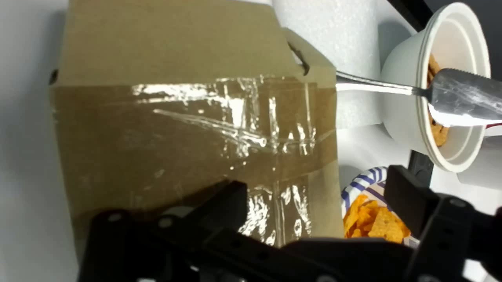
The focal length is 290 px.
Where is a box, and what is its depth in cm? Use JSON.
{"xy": [176, 129], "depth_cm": 11.7}
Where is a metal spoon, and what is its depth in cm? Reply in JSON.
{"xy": [462, 96], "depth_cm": 16.7}
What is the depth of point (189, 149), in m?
0.12
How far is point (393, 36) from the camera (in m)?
0.29
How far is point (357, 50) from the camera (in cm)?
24.3
